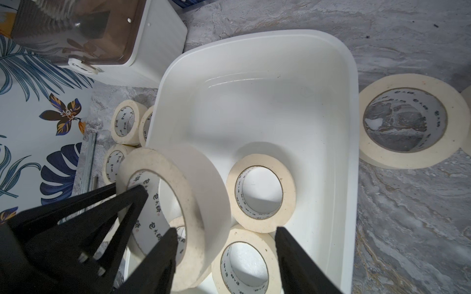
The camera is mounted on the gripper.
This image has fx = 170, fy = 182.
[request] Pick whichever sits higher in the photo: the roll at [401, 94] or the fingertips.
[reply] The roll at [401, 94].
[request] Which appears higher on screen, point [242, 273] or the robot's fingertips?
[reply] The robot's fingertips.
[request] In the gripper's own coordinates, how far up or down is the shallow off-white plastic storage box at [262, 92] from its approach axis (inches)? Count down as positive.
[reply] -1.0
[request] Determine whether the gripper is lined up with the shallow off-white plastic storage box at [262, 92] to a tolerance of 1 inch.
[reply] No.
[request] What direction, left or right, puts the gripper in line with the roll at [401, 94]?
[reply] right
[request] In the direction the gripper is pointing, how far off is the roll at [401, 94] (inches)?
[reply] 7.0
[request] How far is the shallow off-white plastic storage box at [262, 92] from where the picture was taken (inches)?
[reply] 13.2
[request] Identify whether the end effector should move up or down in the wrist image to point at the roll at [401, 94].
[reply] up
